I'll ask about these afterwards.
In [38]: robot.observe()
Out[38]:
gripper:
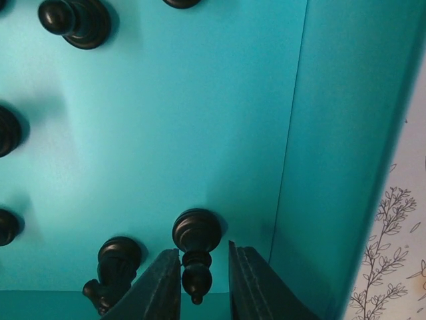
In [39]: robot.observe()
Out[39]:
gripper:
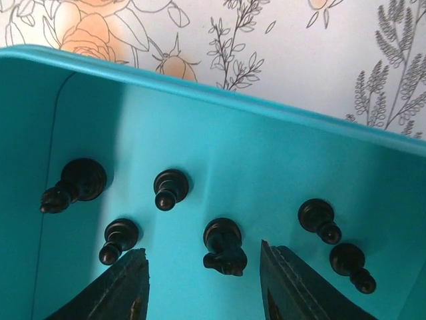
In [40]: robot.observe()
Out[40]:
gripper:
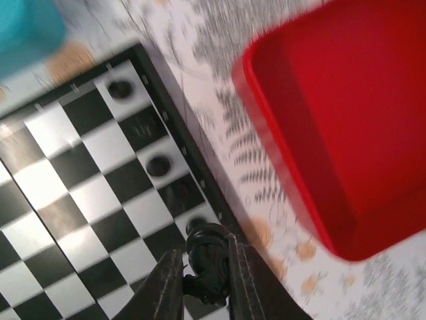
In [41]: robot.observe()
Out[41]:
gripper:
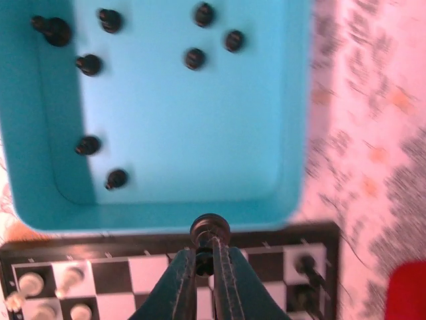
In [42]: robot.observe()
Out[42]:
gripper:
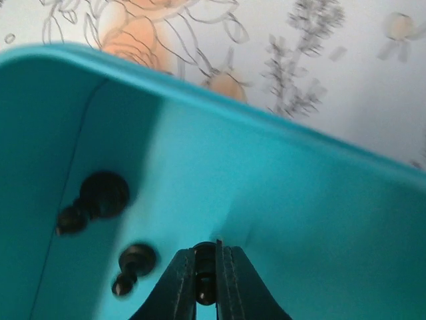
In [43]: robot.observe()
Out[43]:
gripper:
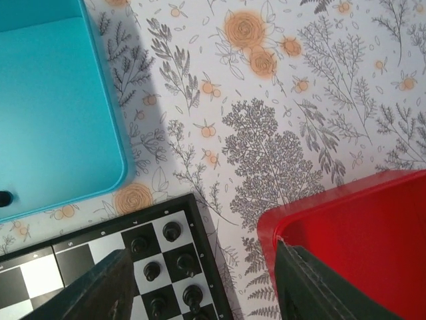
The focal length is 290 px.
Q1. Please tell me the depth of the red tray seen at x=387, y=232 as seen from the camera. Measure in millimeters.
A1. 322 millimeters

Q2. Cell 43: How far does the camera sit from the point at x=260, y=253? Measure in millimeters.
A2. 305 millimeters

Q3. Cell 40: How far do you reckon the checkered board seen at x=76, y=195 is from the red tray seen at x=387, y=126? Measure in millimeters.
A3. 279 millimeters

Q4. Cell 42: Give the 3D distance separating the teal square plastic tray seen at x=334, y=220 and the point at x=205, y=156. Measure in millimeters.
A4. 56 millimeters

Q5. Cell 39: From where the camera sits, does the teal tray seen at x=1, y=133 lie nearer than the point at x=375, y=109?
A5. Yes

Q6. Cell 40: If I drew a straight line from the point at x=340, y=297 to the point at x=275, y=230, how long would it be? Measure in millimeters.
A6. 102 millimeters

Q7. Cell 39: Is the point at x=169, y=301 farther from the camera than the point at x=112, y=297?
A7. Yes

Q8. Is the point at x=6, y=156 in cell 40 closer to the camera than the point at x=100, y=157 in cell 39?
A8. No

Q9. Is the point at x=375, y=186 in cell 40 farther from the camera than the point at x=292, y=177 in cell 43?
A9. No

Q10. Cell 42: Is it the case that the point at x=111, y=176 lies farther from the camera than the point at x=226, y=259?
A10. Yes

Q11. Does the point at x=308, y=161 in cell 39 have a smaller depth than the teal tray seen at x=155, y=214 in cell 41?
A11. Yes

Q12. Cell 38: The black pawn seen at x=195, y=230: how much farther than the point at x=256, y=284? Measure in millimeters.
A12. 39 millimeters

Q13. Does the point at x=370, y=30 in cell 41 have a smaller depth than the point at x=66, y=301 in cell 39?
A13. No

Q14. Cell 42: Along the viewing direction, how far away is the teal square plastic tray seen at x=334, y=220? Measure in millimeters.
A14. 113 millimeters

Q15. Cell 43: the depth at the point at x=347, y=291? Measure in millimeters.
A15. 63 millimeters

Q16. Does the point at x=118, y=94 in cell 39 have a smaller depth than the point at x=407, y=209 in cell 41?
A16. Yes

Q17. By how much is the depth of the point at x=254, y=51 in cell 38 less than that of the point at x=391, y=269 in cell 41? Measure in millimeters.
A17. 170 millimeters

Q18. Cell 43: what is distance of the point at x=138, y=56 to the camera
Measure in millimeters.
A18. 298 millimeters

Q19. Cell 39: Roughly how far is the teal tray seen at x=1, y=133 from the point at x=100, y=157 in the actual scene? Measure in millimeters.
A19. 41 millimeters

